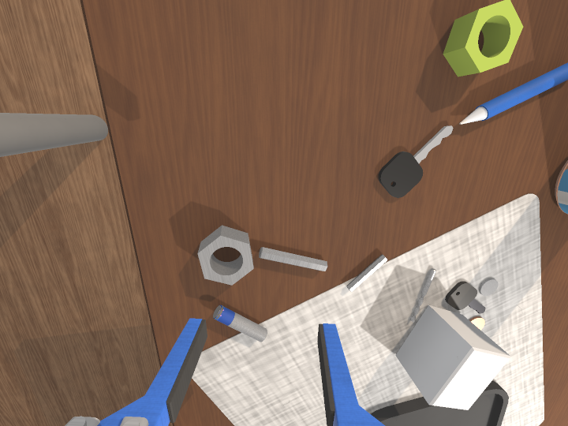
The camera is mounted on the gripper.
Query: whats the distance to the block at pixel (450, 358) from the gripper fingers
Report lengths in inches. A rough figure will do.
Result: Approx. 7in.
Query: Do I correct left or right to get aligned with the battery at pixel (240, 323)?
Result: Left.
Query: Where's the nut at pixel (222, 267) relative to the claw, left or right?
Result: Left.
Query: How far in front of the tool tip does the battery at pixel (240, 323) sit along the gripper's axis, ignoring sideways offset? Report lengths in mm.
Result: Approx. 62mm.
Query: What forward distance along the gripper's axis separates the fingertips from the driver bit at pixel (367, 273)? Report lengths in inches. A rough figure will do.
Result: Approx. 3in.
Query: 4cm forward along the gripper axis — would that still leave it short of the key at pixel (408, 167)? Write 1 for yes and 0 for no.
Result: 1
